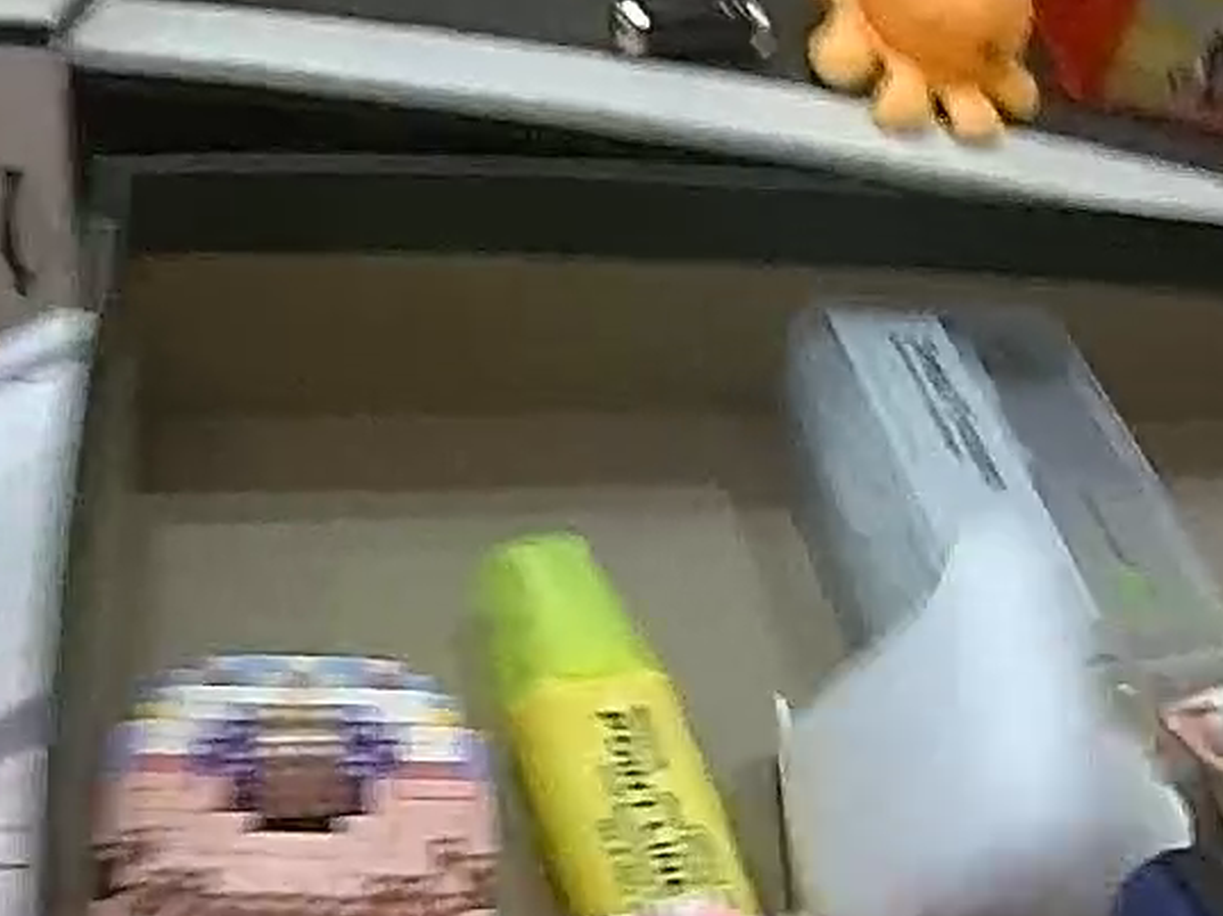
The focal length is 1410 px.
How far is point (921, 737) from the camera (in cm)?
17.5
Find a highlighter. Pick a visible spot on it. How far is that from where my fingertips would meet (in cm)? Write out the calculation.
Where the fingertips would meet: pixel (522, 824), depth ≈ 13.1 cm
Highlighter: pixel (627, 814), depth ≈ 19.4 cm
Ahead = object depth - fingertip depth = 19.4 - 13.1 = 6.3 cm
Right of the fingertips ≈ 1.5 cm
Down from the fingertips ≈ 1.6 cm
Distance = √(ahead² + right² + down²) = √(6.3² + 1.5² + 1.6²) = 6.7 cm
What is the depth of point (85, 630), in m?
0.176
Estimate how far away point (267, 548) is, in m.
0.237
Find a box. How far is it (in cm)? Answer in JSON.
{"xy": [1221, 44], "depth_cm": 105.9}
